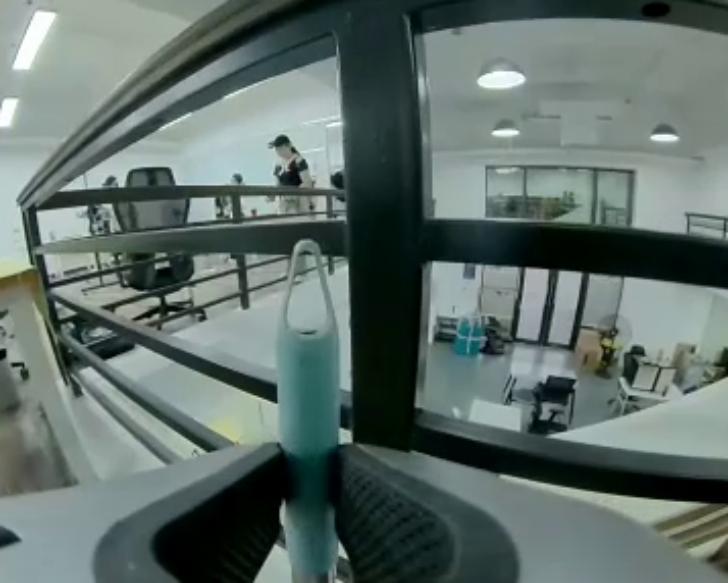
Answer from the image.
Quick one: depth of the spot at pixel x=333, y=453? Answer in centimetres. Use a full sentence.
=> The depth of the spot at pixel x=333, y=453 is 9.9 cm.
I'd like the distance from the camera to the spot at pixel x=217, y=488. Answer in centimetres. Use a full sentence.
=> The image puts the spot at pixel x=217, y=488 at a depth of 6.5 cm.
Quick one: the spot at pixel x=474, y=45 nearer the lens than the spot at pixel x=31, y=357? Answer yes or no.
=> no
How far is the spot at pixel x=317, y=455 from me, looking through this camera? Answer in centimetres. Use a full sentence.
=> In this image, the depth of the spot at pixel x=317, y=455 is roughly 9.7 cm.
